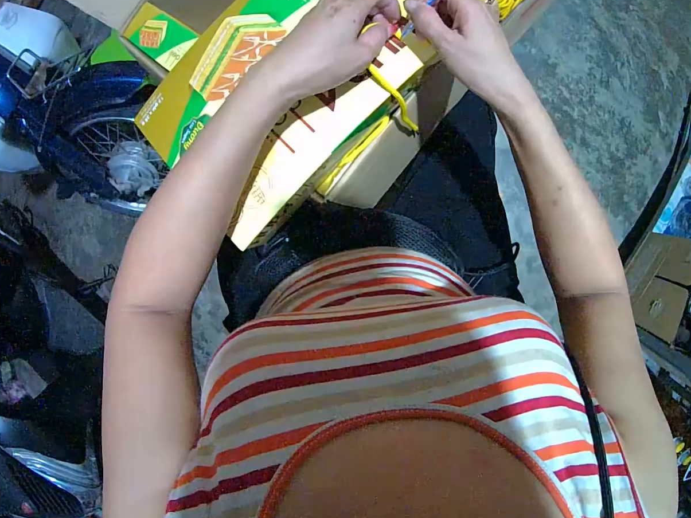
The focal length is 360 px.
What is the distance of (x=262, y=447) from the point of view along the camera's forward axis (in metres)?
0.160

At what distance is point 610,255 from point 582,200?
6.2cm

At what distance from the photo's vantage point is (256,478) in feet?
0.480

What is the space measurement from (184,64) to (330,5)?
18.6cm

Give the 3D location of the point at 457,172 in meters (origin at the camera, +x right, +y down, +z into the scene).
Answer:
(0.152, -0.118, 0.454)

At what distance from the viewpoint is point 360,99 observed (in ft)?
0.957

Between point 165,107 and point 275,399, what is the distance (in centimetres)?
31.6

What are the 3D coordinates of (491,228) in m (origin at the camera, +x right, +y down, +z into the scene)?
(0.196, -0.040, 0.447)

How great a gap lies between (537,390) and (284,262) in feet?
1.102

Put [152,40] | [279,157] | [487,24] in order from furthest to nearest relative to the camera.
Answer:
[152,40], [279,157], [487,24]

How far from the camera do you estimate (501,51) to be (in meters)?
0.222

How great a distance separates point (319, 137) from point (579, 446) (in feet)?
1.014

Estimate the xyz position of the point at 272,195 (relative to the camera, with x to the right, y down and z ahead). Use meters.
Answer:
(-0.068, -0.058, 0.318)

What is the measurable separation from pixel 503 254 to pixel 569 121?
30.48 inches

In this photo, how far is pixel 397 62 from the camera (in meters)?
0.283

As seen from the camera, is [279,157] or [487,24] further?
[279,157]

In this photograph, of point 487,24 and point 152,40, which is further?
point 152,40

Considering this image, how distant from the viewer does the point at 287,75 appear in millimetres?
228

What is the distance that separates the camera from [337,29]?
0.718ft

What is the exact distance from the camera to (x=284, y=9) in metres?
0.285

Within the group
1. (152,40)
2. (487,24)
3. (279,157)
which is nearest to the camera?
(487,24)

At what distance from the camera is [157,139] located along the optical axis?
326mm
